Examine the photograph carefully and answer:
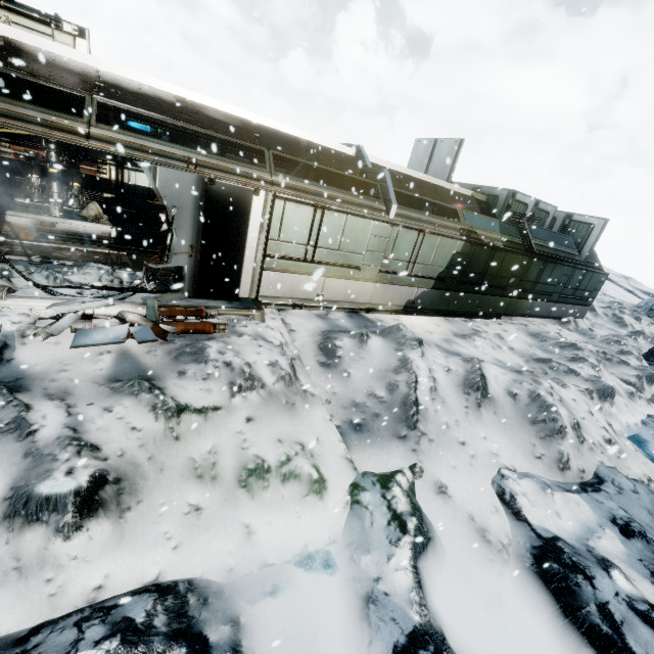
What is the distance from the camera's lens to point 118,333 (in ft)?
18.8

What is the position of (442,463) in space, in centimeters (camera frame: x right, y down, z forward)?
(213, 250, 600)

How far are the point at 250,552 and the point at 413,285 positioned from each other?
8890 mm

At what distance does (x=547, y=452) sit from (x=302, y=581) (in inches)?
232

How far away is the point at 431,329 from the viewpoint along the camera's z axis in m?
10.8

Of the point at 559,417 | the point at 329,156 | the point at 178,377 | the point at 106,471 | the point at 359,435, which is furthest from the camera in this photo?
the point at 329,156

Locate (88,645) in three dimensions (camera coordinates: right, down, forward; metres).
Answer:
(-1.88, 2.51, 2.57)

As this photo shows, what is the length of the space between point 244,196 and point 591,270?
16.7 metres

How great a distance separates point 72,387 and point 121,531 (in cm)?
222

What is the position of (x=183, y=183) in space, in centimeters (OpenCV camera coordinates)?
(-282, -282, 641)

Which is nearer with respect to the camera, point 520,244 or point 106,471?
point 106,471

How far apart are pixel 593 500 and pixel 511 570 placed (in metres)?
2.74

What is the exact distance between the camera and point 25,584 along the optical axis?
3.13 m

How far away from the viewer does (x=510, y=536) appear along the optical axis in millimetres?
5188

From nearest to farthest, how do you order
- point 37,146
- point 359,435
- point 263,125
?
point 359,435, point 263,125, point 37,146

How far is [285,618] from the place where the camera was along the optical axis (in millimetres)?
3594

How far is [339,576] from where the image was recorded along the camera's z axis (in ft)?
13.6

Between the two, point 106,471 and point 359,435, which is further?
point 359,435

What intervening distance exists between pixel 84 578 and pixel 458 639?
4.21m

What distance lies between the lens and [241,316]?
7.83 meters

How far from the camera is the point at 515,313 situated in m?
14.4

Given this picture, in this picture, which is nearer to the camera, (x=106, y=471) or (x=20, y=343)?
(x=106, y=471)

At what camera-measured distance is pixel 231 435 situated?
15.9ft
